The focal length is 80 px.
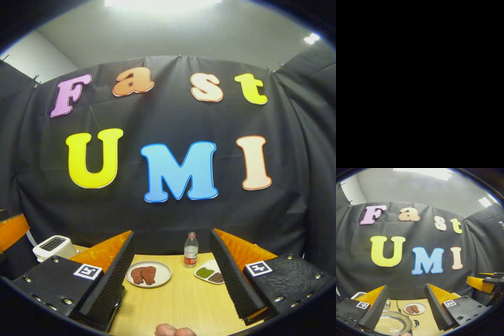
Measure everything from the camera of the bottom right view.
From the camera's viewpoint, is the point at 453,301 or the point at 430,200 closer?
the point at 453,301

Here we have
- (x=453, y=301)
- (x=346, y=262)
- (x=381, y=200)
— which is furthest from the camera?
(x=381, y=200)

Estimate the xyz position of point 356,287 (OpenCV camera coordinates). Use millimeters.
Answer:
(-614, 423, 466)

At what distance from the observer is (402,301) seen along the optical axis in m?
0.60

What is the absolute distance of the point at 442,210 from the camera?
36.97 inches

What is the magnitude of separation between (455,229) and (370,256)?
1086mm

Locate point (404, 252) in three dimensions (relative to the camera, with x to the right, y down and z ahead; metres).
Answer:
(-0.135, -0.001, 0.640)

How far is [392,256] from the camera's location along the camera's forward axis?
0.61 meters

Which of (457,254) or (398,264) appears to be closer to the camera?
(398,264)

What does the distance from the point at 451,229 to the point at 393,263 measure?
83.9 centimetres

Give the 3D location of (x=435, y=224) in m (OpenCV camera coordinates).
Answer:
(0.193, -0.360, 0.805)

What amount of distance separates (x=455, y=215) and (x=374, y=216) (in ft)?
3.93

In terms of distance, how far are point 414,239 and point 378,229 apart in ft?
1.18

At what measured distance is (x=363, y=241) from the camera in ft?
1.73

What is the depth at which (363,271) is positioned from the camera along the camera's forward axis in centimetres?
51.1

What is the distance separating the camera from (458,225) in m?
0.96

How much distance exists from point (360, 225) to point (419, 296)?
105.5cm

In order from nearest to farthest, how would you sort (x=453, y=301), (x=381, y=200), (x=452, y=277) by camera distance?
(x=453, y=301), (x=452, y=277), (x=381, y=200)

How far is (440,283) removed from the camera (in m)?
0.73

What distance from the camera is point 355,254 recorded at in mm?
491

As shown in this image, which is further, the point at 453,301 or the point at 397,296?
the point at 397,296

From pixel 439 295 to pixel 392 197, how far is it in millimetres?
1818

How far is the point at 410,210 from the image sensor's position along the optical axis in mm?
756
